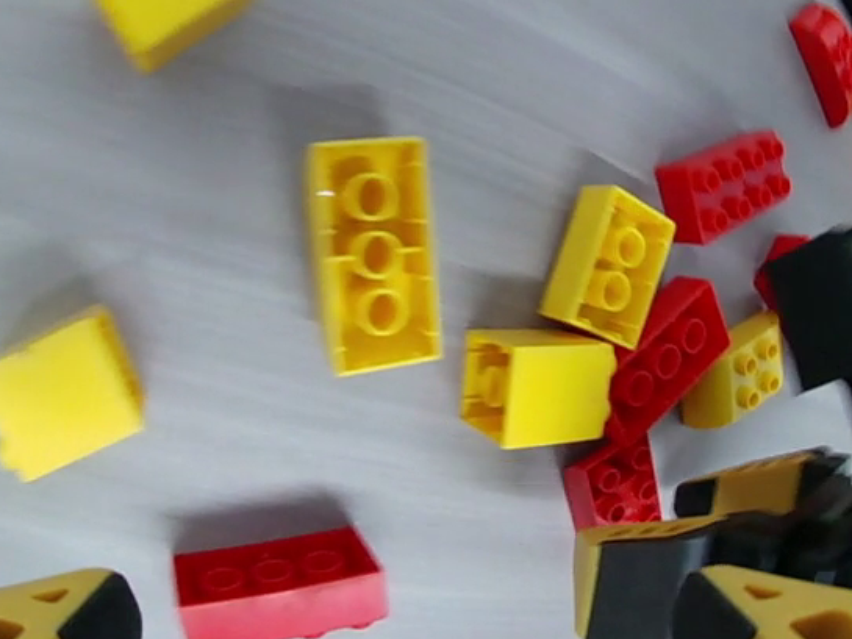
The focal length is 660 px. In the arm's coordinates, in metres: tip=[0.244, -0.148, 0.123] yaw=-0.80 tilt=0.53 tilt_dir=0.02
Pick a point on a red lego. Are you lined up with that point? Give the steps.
Red lego: pixel (300, 586)
Spot straight below the gripper: (248, 429)
Offset right in the image ≈ 0.008 m
Offset up in the image ≈ -0.042 m
Image right, in the arm's axes = (cos(yaw), sin(yaw)) = (cos(-0.80), sin(-0.80)) = (0.697, -0.717)
Image up, in the arm's axes = (-sin(yaw), cos(yaw)) = (0.717, 0.697)
Move = offset right · image right + offset up · image up = 0.008 · (0.697, -0.717) + (-0.042) · (0.717, 0.697) = (-0.025, -0.035) m
New position = tip + move = (0.244, -0.148) + (-0.025, -0.035) = (0.219, -0.183) m
Length of the move = √((-0.025)² + (-0.035)²) = 0.043 m
Lined up (within 0.02 m)? 0.043 ≥ 0.02, so no
